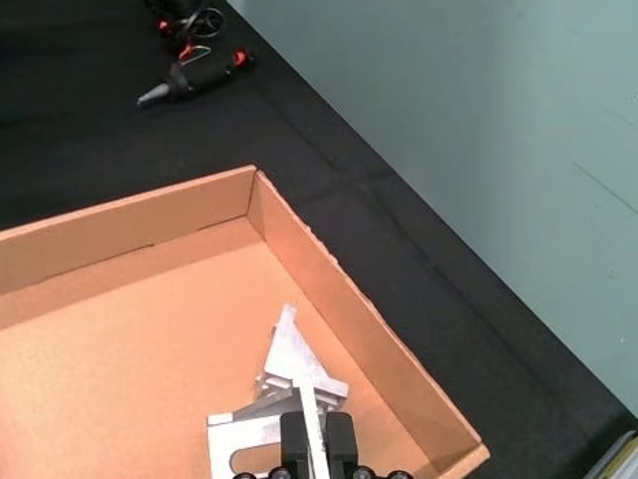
Seen from the camera, pixel (433,111) lies further off than pixel (26,268) by about 0.469 meters.
From the viewpoint of this photo, pixel (21,22) is 0.435 meters away.
Going straight from pixel (382,208) to pixel (447,445) covers 0.177 meters.
Looking at pixel (382,208) and pixel (538,351), the one further back is pixel (382,208).
Between pixel (415,60) and pixel (447,445), the more distant from the lens is pixel (415,60).
The distance separating pixel (538,351) and pixel (26,268) is roughly 0.298 meters.
